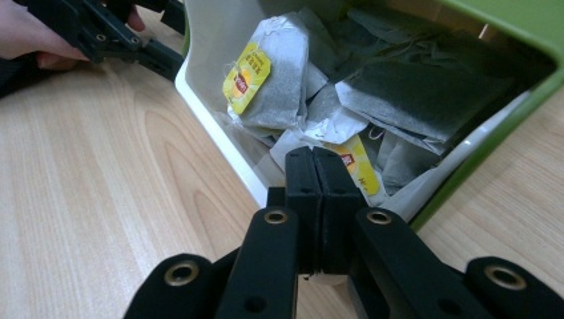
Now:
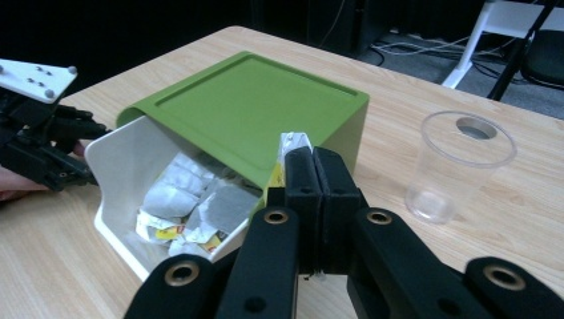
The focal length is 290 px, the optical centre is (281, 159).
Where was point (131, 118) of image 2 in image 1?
out of view
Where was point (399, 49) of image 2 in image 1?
out of view
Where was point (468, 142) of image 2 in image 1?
out of view
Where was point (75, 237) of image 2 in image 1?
[114, 129]
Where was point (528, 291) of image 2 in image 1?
on the gripper
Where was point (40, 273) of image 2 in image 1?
[68, 164]
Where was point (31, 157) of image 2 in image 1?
[59, 0]
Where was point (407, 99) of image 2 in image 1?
out of view
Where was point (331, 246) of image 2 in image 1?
on the gripper
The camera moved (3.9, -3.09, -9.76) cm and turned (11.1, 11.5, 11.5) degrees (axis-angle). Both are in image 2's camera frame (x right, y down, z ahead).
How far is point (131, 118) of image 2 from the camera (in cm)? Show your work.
Match in image 1: out of view, so can't triangulate
Depth by eye ≈ 22.1 cm
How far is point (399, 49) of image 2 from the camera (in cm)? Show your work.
Match in image 1: out of view, so can't triangulate
Depth by eye ≈ 195.3 cm
